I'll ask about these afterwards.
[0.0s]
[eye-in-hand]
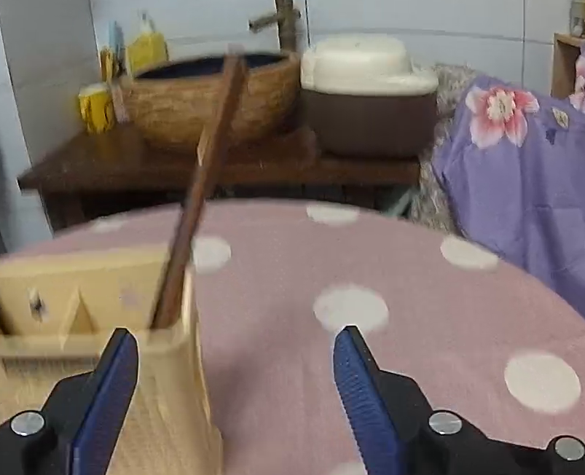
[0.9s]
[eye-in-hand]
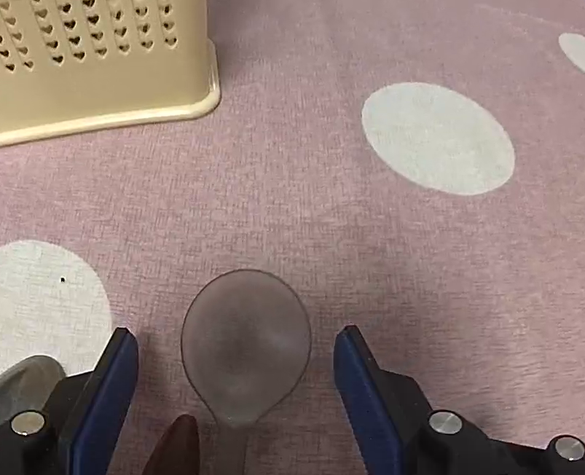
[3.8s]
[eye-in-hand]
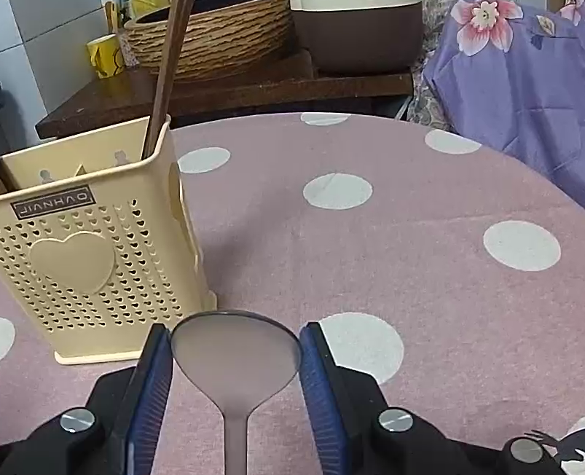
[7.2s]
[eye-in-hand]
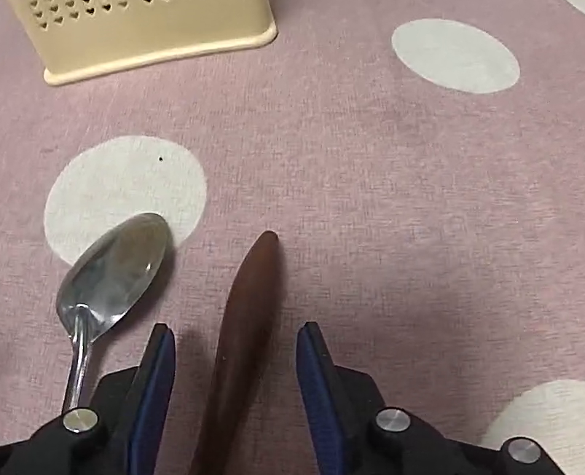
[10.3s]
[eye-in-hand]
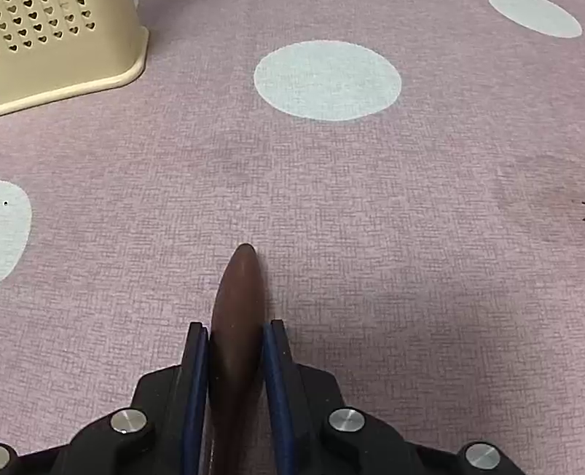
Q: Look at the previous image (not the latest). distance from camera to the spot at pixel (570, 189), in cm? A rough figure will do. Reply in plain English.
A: From where the picture was taken, the spot at pixel (570, 189) is about 17 centimeters away.
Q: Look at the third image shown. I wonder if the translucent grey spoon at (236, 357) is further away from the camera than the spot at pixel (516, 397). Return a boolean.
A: false
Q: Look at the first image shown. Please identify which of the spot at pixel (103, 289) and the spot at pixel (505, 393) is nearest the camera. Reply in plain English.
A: Looking at the spot at pixel (103, 289) and the spot at pixel (505, 393), the camera sits closer to the spot at pixel (103, 289).
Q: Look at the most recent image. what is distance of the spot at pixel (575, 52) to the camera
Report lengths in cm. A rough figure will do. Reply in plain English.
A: The spot at pixel (575, 52) sits 23 centimeters from the camera.
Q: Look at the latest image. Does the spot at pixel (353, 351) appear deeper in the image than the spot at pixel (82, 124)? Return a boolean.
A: false
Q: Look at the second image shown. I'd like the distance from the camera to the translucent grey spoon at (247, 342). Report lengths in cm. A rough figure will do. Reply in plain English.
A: From the lens, the translucent grey spoon at (247, 342) is about 12 centimeters away.
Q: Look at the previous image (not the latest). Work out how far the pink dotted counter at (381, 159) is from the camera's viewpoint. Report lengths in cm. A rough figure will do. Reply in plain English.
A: The pink dotted counter at (381, 159) appears at a camera distance of 18 centimeters.
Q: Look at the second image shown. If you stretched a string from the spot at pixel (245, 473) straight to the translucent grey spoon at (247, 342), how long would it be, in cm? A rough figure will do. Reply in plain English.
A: The direct distance between the spot at pixel (245, 473) and the translucent grey spoon at (247, 342) works out to 4 centimeters.
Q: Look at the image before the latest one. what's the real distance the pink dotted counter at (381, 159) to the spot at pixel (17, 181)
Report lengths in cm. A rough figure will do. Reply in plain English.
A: The Euclidean distance from the pink dotted counter at (381, 159) to the spot at pixel (17, 181) measures 16 centimeters.
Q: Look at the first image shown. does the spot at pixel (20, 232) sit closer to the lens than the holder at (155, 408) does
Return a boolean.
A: false
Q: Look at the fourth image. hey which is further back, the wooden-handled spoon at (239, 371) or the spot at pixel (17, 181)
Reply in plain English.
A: Of the pair the wooden-handled spoon at (239, 371) and the spot at pixel (17, 181), the one farther out is the spot at pixel (17, 181).
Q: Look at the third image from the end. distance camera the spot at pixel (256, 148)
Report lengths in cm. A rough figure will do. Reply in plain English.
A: The camera is separated from the spot at pixel (256, 148) by 57 centimeters.
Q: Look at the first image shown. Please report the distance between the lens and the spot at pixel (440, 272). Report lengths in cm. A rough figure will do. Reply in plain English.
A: The spot at pixel (440, 272) lies at roughly 47 centimeters from the camera.
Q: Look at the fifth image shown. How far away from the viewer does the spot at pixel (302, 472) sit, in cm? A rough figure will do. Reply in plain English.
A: From where the picture was taken, the spot at pixel (302, 472) is about 7 centimeters away.
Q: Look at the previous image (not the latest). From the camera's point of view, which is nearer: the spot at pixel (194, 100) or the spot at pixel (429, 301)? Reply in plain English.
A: In the comparison between the spot at pixel (194, 100) and the spot at pixel (429, 301), the closer to the camera is the spot at pixel (429, 301).
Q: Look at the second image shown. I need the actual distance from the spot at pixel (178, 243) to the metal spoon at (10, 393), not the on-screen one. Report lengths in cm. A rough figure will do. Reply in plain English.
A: The real-world distance between the spot at pixel (178, 243) and the metal spoon at (10, 393) is approximately 8 centimeters.
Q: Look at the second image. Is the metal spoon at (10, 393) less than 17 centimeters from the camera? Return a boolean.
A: true
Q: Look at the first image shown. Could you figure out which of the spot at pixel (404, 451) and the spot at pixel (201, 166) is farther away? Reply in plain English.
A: As for the spot at pixel (404, 451) and the spot at pixel (201, 166), the farther away is the spot at pixel (201, 166).
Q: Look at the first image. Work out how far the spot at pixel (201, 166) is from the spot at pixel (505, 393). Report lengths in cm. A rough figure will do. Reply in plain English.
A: Measured in 3D, the distance from the spot at pixel (201, 166) to the spot at pixel (505, 393) is 29 centimeters.
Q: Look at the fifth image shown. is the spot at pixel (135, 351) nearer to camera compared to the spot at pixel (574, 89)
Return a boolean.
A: true
